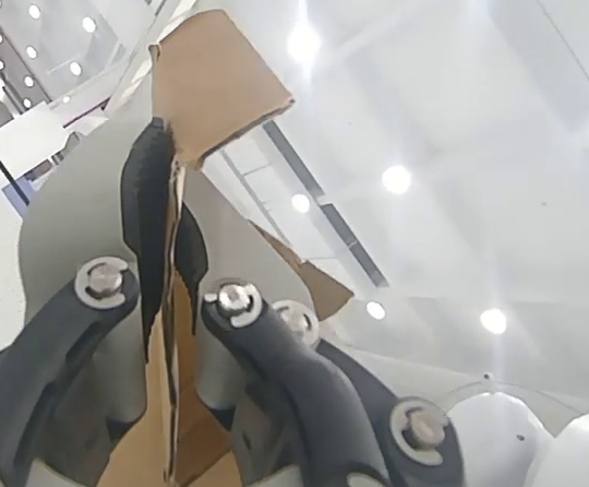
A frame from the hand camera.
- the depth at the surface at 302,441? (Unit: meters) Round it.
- Depth: 0.08 m.
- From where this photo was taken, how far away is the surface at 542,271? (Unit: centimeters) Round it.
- 551 cm or so.
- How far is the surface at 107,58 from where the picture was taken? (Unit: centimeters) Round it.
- The surface at 107,58 sits about 665 cm away.
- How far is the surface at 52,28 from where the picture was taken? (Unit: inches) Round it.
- The depth is 258 in.
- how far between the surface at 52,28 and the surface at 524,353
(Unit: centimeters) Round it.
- I'd say 702 cm.
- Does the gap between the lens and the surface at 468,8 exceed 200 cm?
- yep
